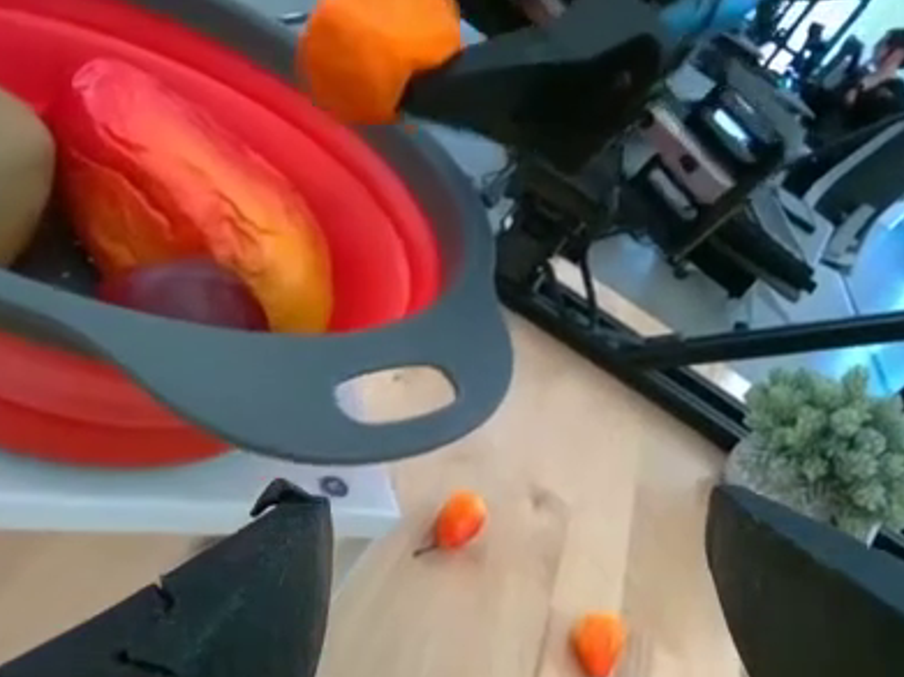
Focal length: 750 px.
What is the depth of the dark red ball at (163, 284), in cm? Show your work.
Real size ~ 3.4 cm
Edges: (115, 277), (252, 299)
Size in pixels = sqrt((252 - 115)**2 + (299 - 277)**2) = 139 px
Distance from the camera = focal length * real size / size in pixels = 750 * 3.4 / 139 = 18.3 cm
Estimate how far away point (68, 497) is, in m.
0.189
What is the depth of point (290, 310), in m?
0.224
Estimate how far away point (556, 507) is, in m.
0.515
